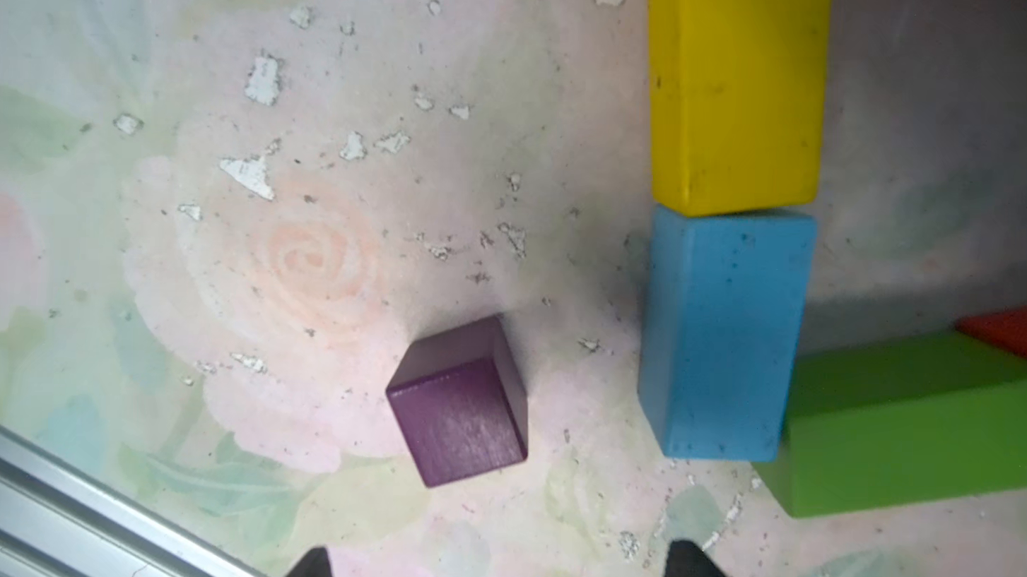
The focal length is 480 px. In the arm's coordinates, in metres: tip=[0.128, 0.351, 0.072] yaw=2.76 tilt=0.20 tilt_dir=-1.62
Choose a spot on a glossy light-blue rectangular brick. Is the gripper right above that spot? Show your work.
Glossy light-blue rectangular brick: pixel (731, 263)
Going straight down, the gripper lands at: (496, 465)
Gap right in the image ≈ 0.052 m
Gap up in the image ≈ 0.050 m
Image right, in the arm's axes = (cos(yaw), sin(yaw)) = (cos(2.76), sin(2.76)) = (-0.928, 0.372)
Image up, in the arm's axes = (-sin(yaw), cos(yaw)) = (-0.372, -0.928)
Move = gap right · image right + gap up · image up = 0.052 · (-0.928, 0.372) + 0.050 · (-0.372, -0.928) = (-0.067, -0.027) m
New position = tip + move = (0.128, 0.351) + (-0.067, -0.027) = (0.061, 0.324) m
Length of the move = √((-0.067)² + (-0.027)²) = 0.072 m
Lined up (within 0.02 m)? 0.072 ≥ 0.02, so no
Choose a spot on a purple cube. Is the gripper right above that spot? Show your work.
Purple cube: pixel (457, 395)
Going straight down, the gripper lands at: (496, 465)
Gap right in the image ≈ -0.009 m
Gap up in the image ≈ 0.018 m
Image right, in the arm's axes = (cos(yaw), sin(yaw)) = (cos(2.76), sin(2.76)) = (-0.928, 0.372)
Image up, in the arm's axes = (-sin(yaw), cos(yaw)) = (-0.372, -0.928)
Move = gap right · image right + gap up · image up = -0.009 · (-0.928, 0.372) + 0.018 · (-0.372, -0.928) = (0.002, -0.020) m
New position = tip + move = (0.128, 0.351) + (0.002, -0.020) = (0.130, 0.331) m
Length of the move = √(0.002² + (-0.020)²) = 0.02010 m
Lined up (within 0.02 m)? 0.02010 ≥ 0.02, so no
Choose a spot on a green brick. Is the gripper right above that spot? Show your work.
Green brick: pixel (919, 419)
Going straight down, the gripper lands at: (496, 465)
Gap right in the image ≈ 0.102 m
Gap up in the image ≈ 0.014 m
Image right, in the arm's axes = (cos(yaw), sin(yaw)) = (cos(2.76), sin(2.76)) = (-0.928, 0.372)
Image up, in the arm's axes = (-sin(yaw), cos(yaw)) = (-0.372, -0.928)
Move = gap right · image right + gap up · image up = 0.102 · (-0.928, 0.372) + 0.014 · (-0.372, -0.928) = (-0.100, 0.025) m
New position = tip + move = (0.128, 0.351) + (-0.100, 0.025) = (0.028, 0.376) m
Length of the move = √((-0.100)² + 0.025²) = 0.103 m
Lined up (within 0.02 m)? 0.103 ≥ 0.02, so no
